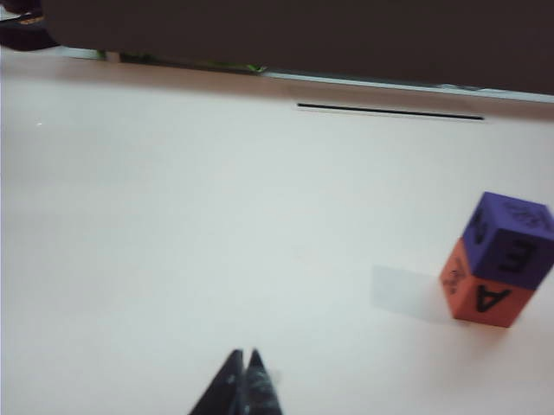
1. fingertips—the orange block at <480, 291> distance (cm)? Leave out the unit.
28.3
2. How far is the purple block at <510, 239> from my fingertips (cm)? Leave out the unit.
26.1
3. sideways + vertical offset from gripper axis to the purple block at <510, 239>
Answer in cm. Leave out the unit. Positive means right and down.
[17.2, 8.1]
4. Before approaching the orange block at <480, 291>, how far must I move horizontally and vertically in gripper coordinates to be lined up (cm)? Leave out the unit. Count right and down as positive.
[16.7, 13.5]
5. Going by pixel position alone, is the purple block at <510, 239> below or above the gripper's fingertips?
above
